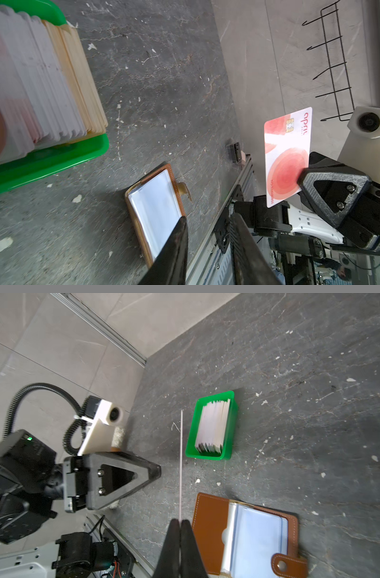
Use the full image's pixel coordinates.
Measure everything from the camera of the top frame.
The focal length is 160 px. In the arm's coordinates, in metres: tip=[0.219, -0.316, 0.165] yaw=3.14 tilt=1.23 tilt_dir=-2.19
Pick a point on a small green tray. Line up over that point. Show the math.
Small green tray: pixel (44, 165)
Going straight down, the gripper lands at: (83, 221)
Error right in the picture ≈ -0.053 m
Error up in the picture ≈ 0.039 m
Picture right, in the arm's axes = (cos(yaw), sin(yaw)) = (cos(3.14), sin(3.14)) = (-1.000, 0.002)
Picture up, in the arm's axes = (-sin(yaw), cos(yaw)) = (-0.002, -1.000)
Move = error right × picture right + error up × picture up = -0.053 × (-1.000, 0.002) + 0.039 × (-0.002, -1.000) = (0.053, -0.039) m
New position = tip + move = (0.219, -0.316) + (0.053, -0.039) = (0.272, -0.355) m
Length of the move = √(0.053² + (-0.039)²) = 0.066 m
Already lined up (within 0.02 m)? 0.066 ≥ 0.02, so no
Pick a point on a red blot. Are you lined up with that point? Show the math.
Red blot: pixel (287, 155)
Going straight down, the gripper lands at: (83, 221)
Error right in the picture ≈ 0.072 m
Error up in the picture ≈ 0.052 m
Picture right, in the arm's axes = (cos(yaw), sin(yaw)) = (cos(3.14), sin(3.14)) = (-1.000, 0.002)
Picture up, in the arm's axes = (-sin(yaw), cos(yaw)) = (-0.002, -1.000)
Move = error right × picture right + error up × picture up = 0.072 × (-1.000, 0.002) + 0.052 × (-0.002, -1.000) = (-0.072, -0.052) m
New position = tip + move = (0.219, -0.316) + (-0.072, -0.052) = (0.147, -0.368) m
Length of the move = √((-0.072)² + (-0.052)²) = 0.089 m
Lined up (within 0.02 m)? 0.089 ≥ 0.02, so no
